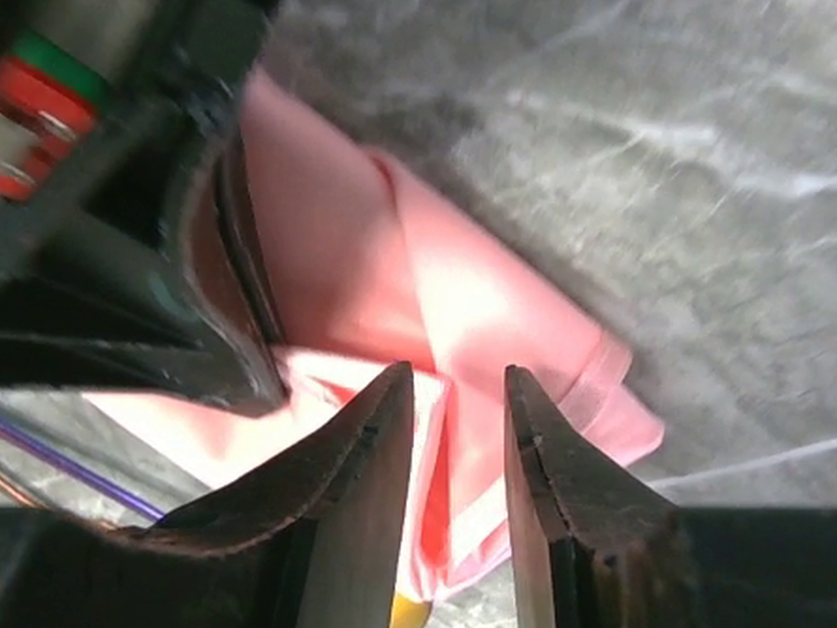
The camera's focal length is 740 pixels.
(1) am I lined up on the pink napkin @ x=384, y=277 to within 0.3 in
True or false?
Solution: False.
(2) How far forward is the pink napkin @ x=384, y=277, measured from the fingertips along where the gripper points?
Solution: About 34 mm.
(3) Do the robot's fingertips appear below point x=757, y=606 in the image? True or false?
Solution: False.
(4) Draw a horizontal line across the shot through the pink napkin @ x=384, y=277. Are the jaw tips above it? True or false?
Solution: False.
